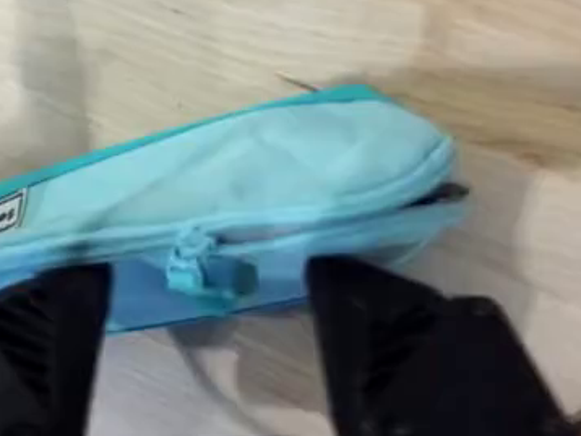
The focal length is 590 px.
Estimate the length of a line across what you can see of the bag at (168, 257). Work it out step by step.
Physical size ≈ 7.5 cm
Endpoints: (137, 142), (185, 320)
Size in pixels = √((185 - 137)² + (320 - 142)²) = 184 px
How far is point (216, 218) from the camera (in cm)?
19.8
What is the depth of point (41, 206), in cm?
24.0
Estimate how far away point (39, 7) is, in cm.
28.3
